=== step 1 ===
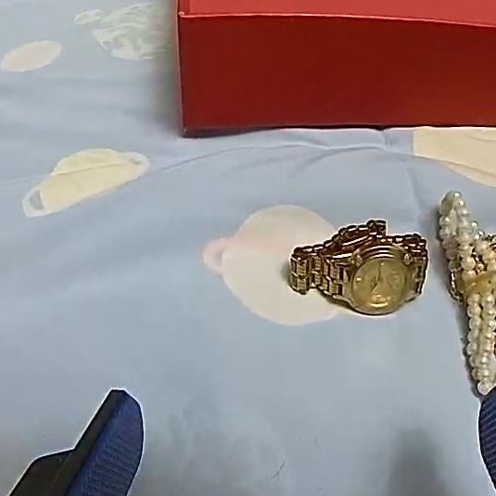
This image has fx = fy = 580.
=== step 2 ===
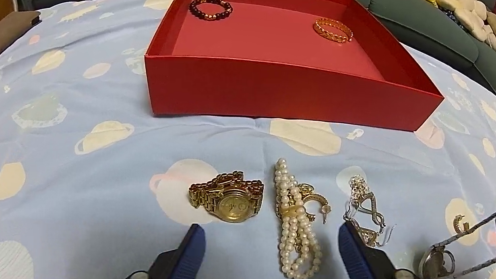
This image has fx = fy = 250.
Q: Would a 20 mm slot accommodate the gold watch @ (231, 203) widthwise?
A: no
